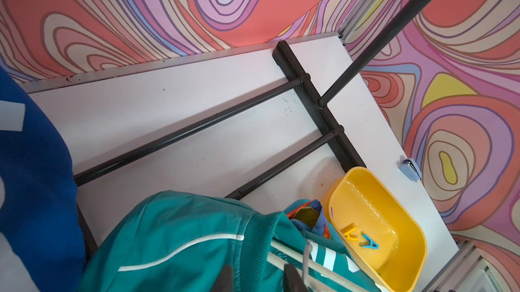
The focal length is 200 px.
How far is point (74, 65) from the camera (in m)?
0.402
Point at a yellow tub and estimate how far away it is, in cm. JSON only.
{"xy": [365, 210], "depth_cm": 49.9}
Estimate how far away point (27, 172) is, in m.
0.166
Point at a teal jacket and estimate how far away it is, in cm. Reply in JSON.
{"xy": [152, 270], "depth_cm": 18.9}
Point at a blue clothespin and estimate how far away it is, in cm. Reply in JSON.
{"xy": [373, 245], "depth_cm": 47.8}
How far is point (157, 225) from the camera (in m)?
0.195
